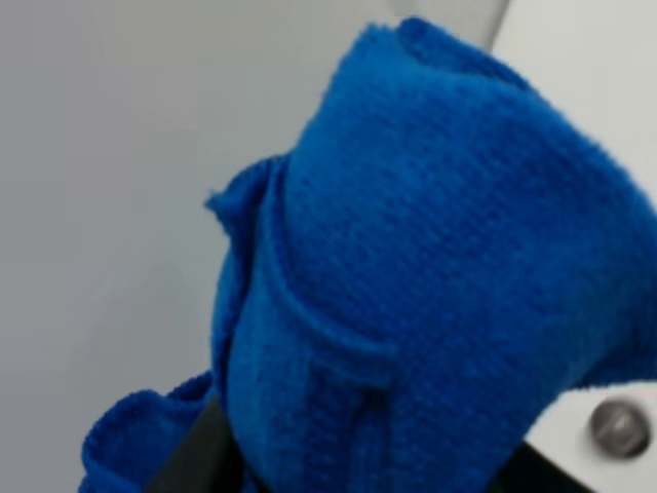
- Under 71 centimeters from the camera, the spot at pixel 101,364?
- Yes
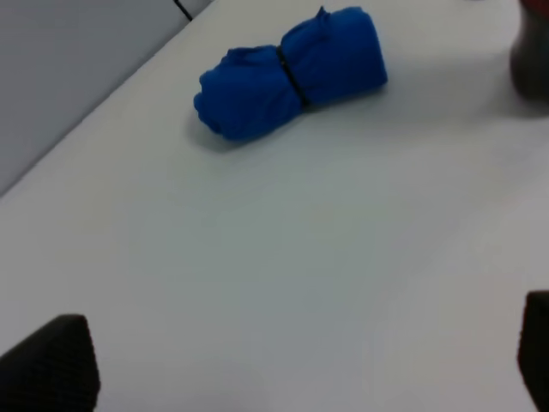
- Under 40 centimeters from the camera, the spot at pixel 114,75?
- No
